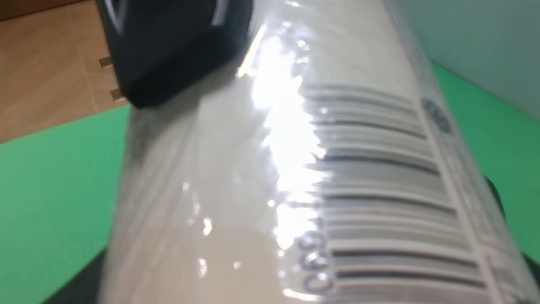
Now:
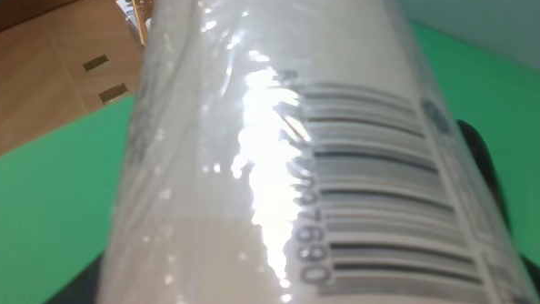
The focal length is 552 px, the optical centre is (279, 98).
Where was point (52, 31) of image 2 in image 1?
[73, 23]
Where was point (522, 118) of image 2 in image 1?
[535, 173]
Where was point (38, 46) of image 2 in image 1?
[57, 36]
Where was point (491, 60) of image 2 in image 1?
[510, 111]
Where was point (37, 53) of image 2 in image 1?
[56, 42]
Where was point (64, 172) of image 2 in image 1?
[71, 162]
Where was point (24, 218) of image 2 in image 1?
[26, 203]
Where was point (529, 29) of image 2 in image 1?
out of view
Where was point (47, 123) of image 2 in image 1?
[56, 112]
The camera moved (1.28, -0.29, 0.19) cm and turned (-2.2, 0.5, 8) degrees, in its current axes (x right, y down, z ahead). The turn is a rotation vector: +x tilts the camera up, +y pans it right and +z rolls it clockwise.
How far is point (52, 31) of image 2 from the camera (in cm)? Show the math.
In image 1: (73, 23)
Lens distortion: small
Corrected for the turn = (73, 23) rotated by (2.2, -0.5, -8) degrees = (56, 31)
Shift in x = 56 - 52 = 4 px, too small to triangulate
Depth by eye ≈ 198.4 cm
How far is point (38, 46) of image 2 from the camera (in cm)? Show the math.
In image 1: (57, 36)
Lens distortion: small
Corrected for the turn = (57, 36) rotated by (2.2, -0.5, -8) degrees = (42, 46)
Shift in x = 42 - 38 = 4 px, too small to triangulate
Depth by eye ≈ 189.7 cm
